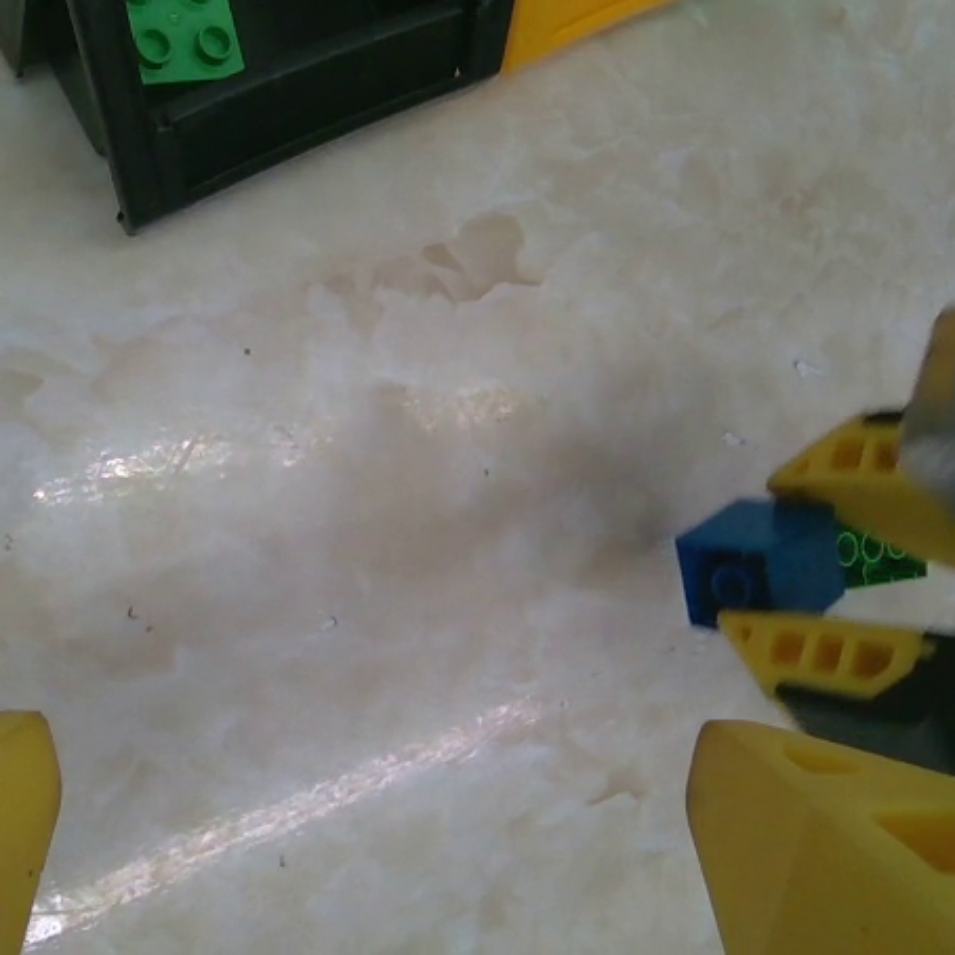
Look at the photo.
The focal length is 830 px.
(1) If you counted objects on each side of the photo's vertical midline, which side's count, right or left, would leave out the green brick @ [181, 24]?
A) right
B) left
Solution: A)
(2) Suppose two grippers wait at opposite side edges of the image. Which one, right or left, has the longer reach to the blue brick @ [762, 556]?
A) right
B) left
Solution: B)
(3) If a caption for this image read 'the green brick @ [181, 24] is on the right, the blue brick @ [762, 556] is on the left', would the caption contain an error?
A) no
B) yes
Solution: B)
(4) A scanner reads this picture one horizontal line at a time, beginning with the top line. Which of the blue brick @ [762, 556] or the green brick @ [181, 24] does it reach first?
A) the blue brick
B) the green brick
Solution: B)
